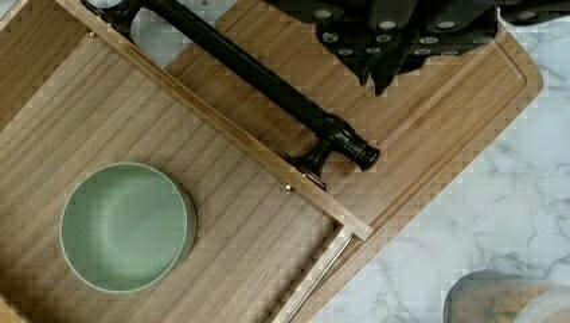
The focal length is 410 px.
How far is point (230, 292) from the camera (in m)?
0.402
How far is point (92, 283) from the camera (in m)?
0.353
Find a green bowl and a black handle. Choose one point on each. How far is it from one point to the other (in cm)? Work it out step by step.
Green bowl: pixel (124, 225), depth ≈ 41.0 cm
Black handle: pixel (269, 81), depth ≈ 37.3 cm
Difference in the image plane ≈ 19.8 cm
Depth difference = 41.0 − 37.3 = 3.7 cm
Distance = √(difference in the image plane² + depth difference²) = √(19.8² + 3.7²) = 20.1 cm
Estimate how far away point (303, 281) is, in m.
0.335
